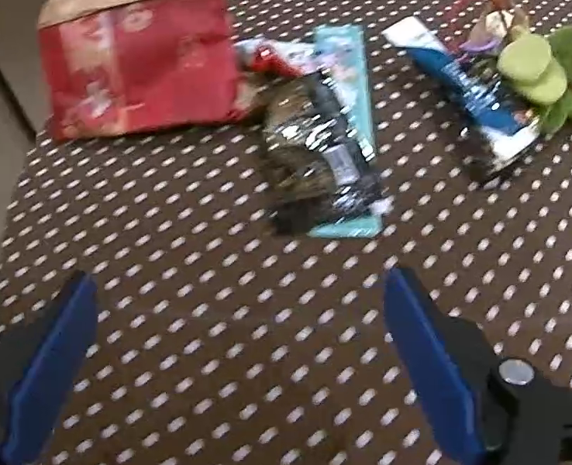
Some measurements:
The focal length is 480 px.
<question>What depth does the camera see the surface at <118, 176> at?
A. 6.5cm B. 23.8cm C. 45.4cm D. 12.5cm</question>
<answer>B</answer>
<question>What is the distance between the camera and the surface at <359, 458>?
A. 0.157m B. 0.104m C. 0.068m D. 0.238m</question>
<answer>A</answer>
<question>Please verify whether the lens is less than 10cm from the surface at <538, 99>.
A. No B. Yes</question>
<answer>A</answer>
